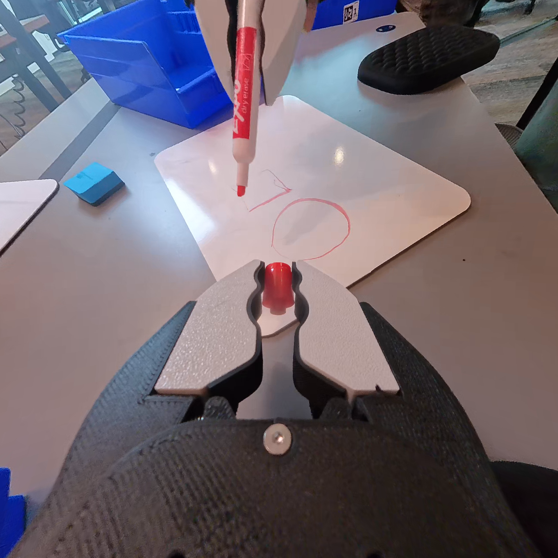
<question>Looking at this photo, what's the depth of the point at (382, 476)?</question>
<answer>approx. 45 mm</answer>
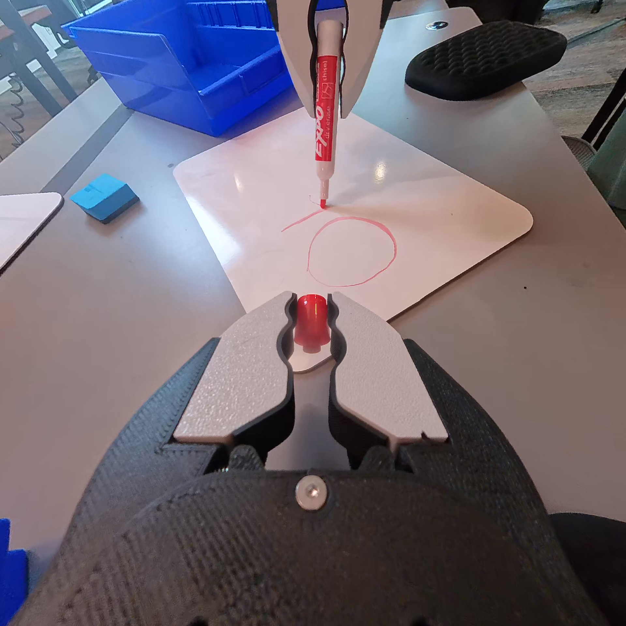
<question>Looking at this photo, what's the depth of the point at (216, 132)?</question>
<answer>approx. 349 mm</answer>
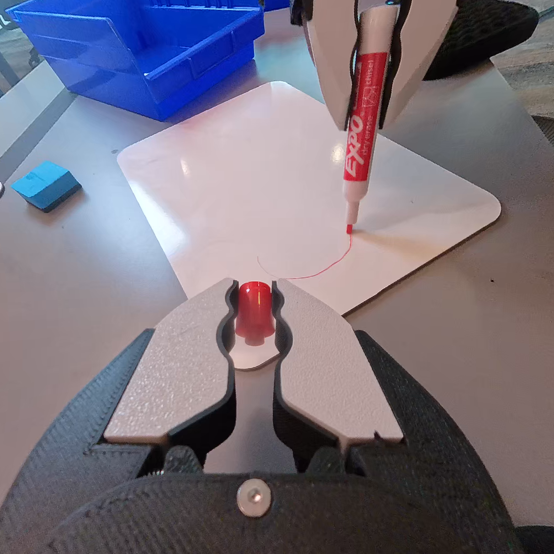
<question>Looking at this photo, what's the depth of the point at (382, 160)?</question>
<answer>approx. 272 mm</answer>
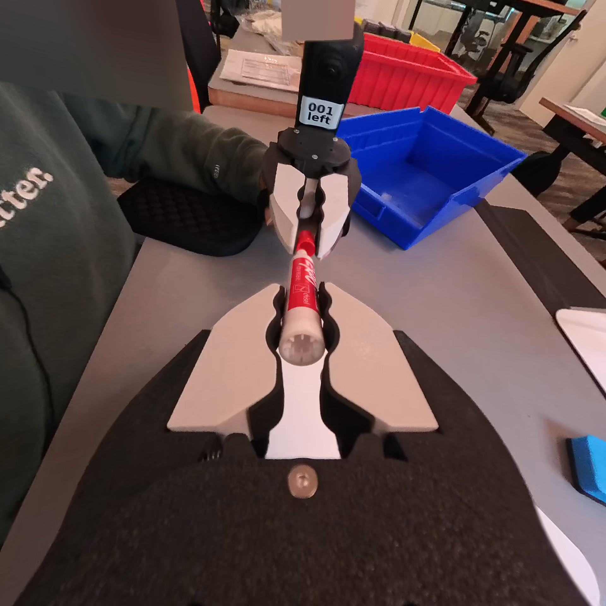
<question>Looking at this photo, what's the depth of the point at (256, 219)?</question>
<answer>approx. 360 mm</answer>
